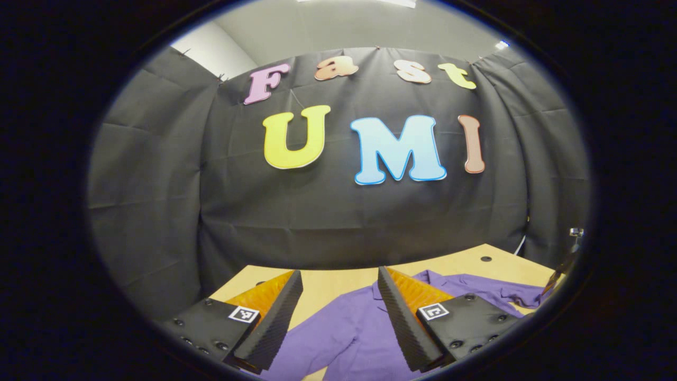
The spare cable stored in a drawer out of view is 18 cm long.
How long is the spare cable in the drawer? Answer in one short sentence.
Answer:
The spare cable is 18 cm long.
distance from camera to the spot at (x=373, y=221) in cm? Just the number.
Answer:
70.1
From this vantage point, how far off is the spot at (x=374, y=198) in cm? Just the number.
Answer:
70.3
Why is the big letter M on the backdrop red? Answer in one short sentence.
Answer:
The letter M is not red; it is blue.
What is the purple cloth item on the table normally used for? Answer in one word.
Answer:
Wearing
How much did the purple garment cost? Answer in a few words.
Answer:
Can't tell from the photo.
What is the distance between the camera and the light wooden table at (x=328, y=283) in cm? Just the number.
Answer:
54.8
